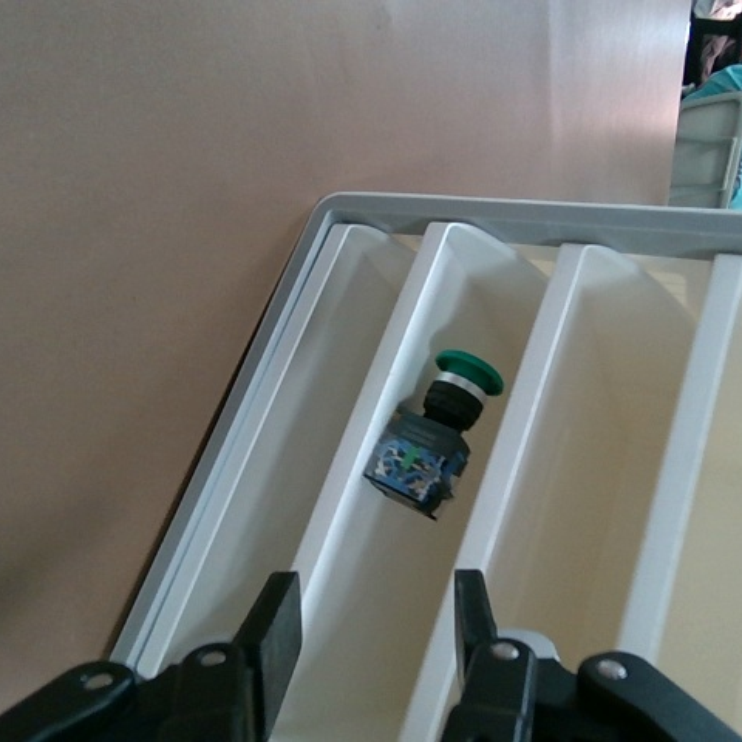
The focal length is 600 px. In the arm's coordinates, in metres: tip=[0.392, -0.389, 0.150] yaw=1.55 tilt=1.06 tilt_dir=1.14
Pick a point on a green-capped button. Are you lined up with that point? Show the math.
Green-capped button: pixel (435, 425)
Going straight down, the gripper lands at: (50, 450)
Offset right in the picture ≈ 0.115 m
Offset up in the picture ≈ -0.016 m (measured parallel to the ground, though from here the point appears above the landing spot)
Picture right, in the arm's axes = (cos(yaw), sin(yaw)) = (cos(1.55), sin(1.55)) = (0.021, 1.000)
Picture up, in the arm's axes = (-sin(yaw), cos(yaw)) = (-1.000, 0.021)
Move = offset right · picture right + offset up · picture up = 0.115 · (0.021, 1.000) + (-0.016) · (-1.000, 0.021) = (0.018, 0.115) m
Target = tip + move = (0.392, -0.389) + (0.018, 0.115) = (0.410, -0.274) m
Distance to move = √(0.018² + 0.115²) = 0.116 m
Lined up (within 0.02 m)? 0.116 ≥ 0.02, so no
